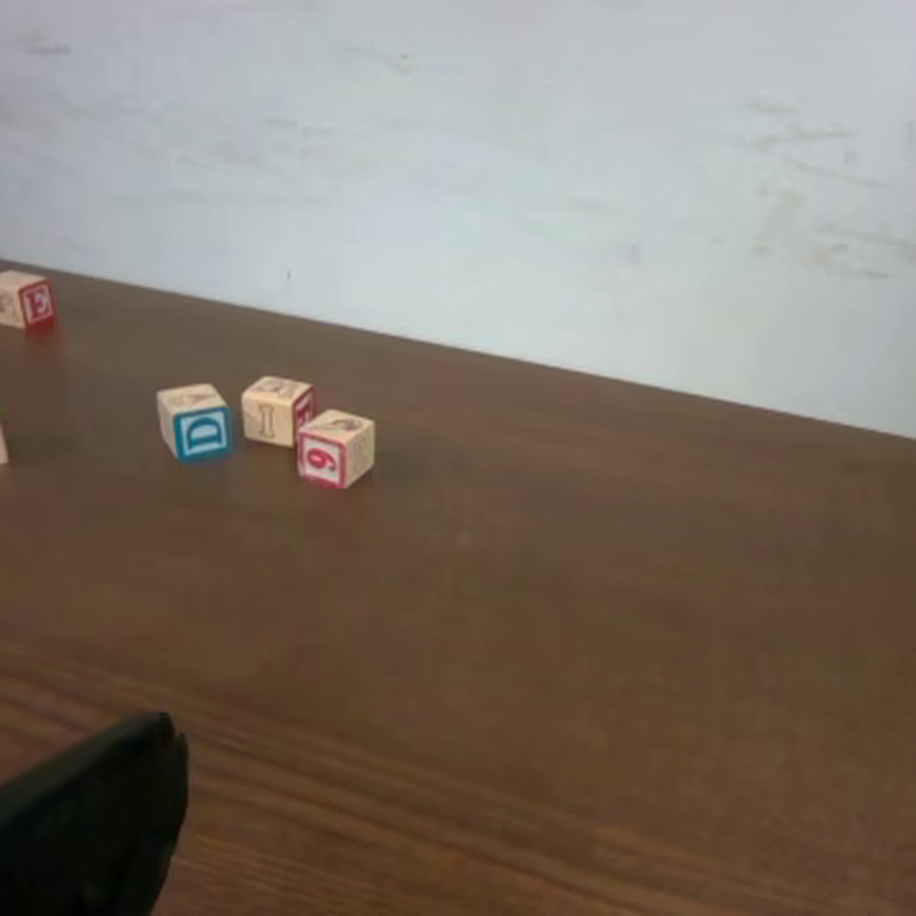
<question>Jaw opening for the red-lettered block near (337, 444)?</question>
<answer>4.1 cm</answer>
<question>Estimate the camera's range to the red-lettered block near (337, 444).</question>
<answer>44.6 cm</answer>
